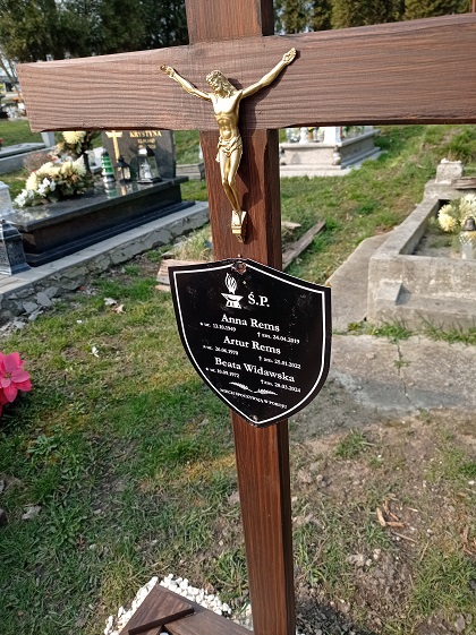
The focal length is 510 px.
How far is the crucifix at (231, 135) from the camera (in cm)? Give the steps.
Edge pixels: (295, 48), (239, 239)
Actual size ~ 24.3 cm
Size in the image = sqrt((295 - 239)**2 + (239 - 48)**2) = 199 px
Depth = focal length * actual size / size in the image = 510 * 24.3 / 199 = 62.3 cm
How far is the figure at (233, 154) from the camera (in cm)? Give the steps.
Edge pixels: (294, 48), (239, 239)
Actual size ~ 24.3 cm
Size in the image = sqrt((294 - 239)**2 + (239 - 48)**2) = 199 px
Depth = focal length * actual size / size in the image = 510 * 24.3 / 199 = 62.3 cm
